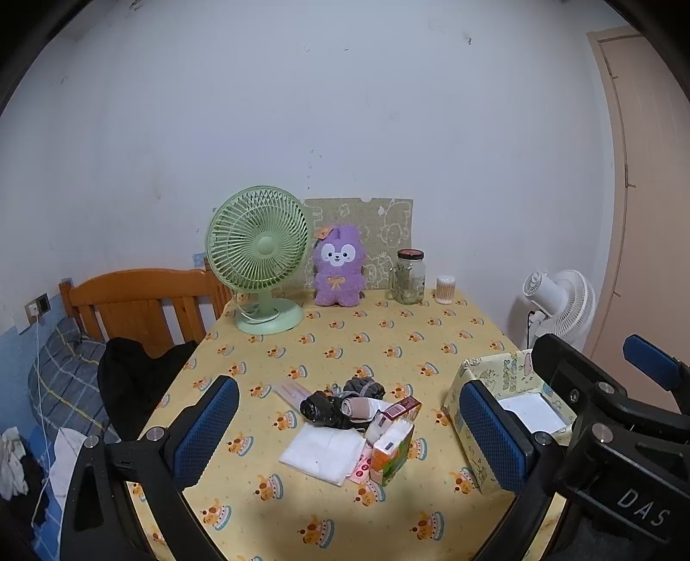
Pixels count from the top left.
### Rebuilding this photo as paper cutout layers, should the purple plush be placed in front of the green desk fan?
no

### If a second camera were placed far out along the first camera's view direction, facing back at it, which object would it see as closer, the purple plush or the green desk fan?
the purple plush

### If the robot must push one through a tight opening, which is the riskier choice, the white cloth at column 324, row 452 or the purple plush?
the purple plush

